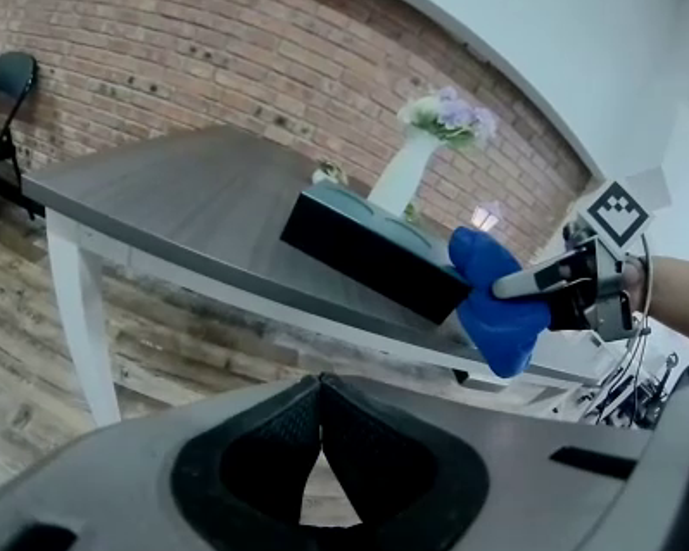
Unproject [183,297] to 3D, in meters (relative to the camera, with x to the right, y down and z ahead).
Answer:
(-0.699, 0.112, 1.019)

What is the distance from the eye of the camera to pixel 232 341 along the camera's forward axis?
3.298 feet

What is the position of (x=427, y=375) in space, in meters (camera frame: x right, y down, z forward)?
(0.484, 0.582, 1.480)

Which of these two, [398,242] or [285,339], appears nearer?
[398,242]

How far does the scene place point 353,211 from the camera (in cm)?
31.7

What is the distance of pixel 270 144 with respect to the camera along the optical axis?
807 millimetres

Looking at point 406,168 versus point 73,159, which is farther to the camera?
point 406,168

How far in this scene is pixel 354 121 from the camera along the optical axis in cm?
85.8

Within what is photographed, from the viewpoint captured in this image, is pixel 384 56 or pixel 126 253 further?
pixel 384 56

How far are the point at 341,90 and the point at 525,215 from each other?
3.495ft

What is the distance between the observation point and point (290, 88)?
76.0 centimetres

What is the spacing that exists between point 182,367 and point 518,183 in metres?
1.607

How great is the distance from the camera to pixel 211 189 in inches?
12.91

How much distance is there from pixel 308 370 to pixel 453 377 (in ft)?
3.253

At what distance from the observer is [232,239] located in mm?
263

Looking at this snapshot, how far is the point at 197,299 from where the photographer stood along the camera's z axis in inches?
41.52

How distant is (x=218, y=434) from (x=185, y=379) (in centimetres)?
93.9
